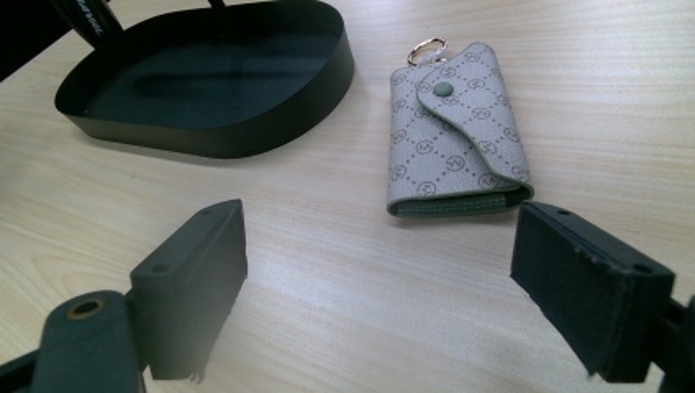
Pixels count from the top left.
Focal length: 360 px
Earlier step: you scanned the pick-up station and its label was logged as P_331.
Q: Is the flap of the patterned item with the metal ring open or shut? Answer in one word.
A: Shut
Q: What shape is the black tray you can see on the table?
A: It is an elongated oval with rounded ends and a low rim.
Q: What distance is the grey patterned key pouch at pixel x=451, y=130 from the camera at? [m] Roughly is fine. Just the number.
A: 0.18
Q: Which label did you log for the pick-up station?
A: It was P_331.
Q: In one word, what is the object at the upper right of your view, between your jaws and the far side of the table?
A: Pouch
